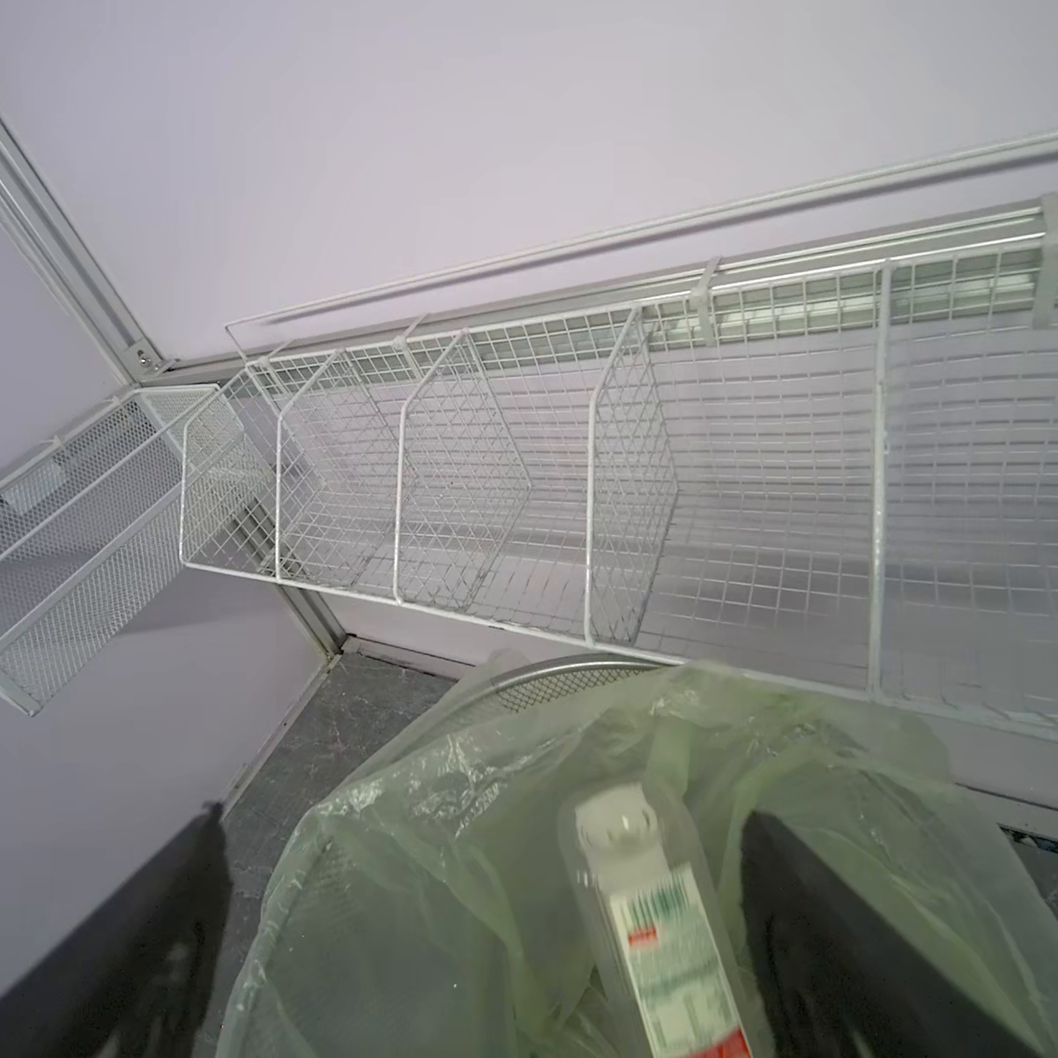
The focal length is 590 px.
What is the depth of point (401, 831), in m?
0.264
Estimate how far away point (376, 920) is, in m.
0.273
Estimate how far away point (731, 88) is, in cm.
25.7
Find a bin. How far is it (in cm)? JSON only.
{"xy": [376, 871], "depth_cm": 27.2}
